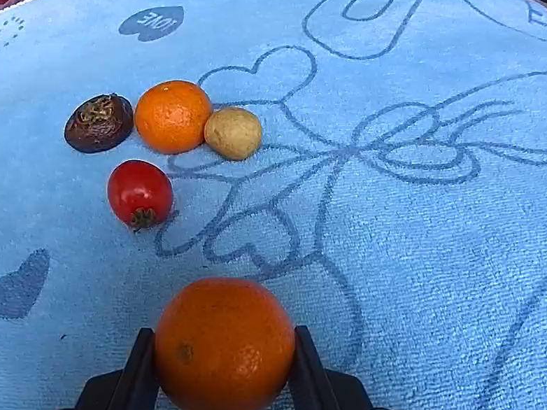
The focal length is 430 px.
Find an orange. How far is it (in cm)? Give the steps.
Position in the image: (225, 334)
Edge pixels: (154, 349), (294, 349)
Span in the image = 294 - 154 = 140 px
Real span: about 3.5 cm
Depth = focal length * real span / span in the image = 430 * 3.5 / 140 = 10.8 cm
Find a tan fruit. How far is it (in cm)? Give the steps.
Position in the image: (233, 132)
Edge pixels: (212, 114), (256, 150)
Span in the image = sqrt((256 - 212)^2 + (150 - 114)^2) = 57 px
Real span: about 2.7 cm
Depth = focal length * real span / span in the image = 430 * 2.7 / 57 = 20.4 cm
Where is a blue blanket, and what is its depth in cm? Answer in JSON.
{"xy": [485, 230], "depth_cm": 14.6}
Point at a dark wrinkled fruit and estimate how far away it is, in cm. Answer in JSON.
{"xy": [101, 122], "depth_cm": 22.4}
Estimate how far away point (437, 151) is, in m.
0.181
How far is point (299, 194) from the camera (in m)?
0.179
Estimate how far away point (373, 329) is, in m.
0.131
